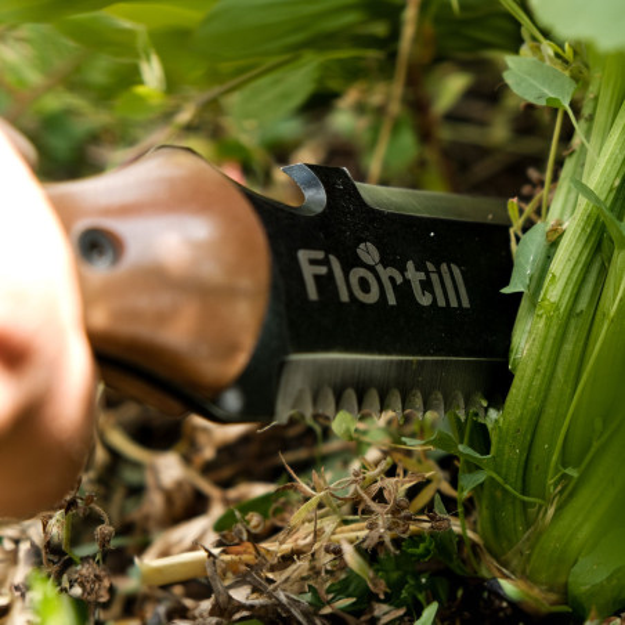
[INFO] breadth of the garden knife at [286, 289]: 5.7 centimetres
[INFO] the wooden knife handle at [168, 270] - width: 5.3 centimetres
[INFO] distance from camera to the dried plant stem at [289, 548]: 30.9 centimetres
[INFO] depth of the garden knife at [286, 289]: 26.1 centimetres
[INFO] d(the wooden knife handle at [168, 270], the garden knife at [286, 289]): 2.8 centimetres
